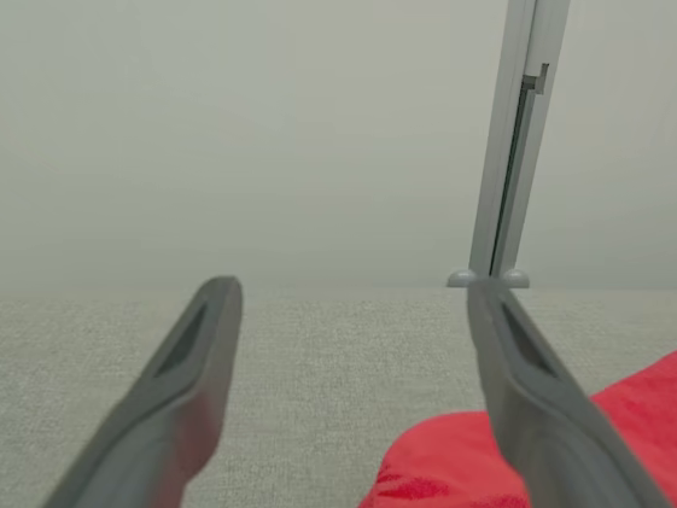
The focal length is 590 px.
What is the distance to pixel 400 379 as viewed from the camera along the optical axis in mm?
337

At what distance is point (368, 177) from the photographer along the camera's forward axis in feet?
2.362

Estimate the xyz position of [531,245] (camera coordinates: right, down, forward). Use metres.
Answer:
(0.256, -0.011, 0.771)

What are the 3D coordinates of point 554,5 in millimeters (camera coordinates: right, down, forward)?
(239, -276, 639)

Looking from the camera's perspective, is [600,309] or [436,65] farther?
[436,65]

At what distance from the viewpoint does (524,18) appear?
645 mm

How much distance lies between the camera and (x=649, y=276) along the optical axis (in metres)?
0.790

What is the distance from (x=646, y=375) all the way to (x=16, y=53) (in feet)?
2.228

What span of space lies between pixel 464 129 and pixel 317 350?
1.382 ft

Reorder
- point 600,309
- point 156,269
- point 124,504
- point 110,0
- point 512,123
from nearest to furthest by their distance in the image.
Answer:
point 124,504 → point 600,309 → point 110,0 → point 512,123 → point 156,269

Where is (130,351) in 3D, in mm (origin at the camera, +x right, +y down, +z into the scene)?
(-126, 60, 367)

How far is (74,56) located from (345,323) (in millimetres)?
464

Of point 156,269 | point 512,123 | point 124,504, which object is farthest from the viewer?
point 156,269

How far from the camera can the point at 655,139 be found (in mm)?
707

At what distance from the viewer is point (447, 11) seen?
0.638 metres

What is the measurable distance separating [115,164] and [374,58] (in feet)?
1.072

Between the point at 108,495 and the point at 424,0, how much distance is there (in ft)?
2.149

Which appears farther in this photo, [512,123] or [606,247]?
[606,247]

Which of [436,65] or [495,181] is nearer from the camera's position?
[436,65]

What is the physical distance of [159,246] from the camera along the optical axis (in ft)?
2.476

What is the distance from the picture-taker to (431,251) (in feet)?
2.517

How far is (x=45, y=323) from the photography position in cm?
40.5

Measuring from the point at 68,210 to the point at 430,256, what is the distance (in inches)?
17.80
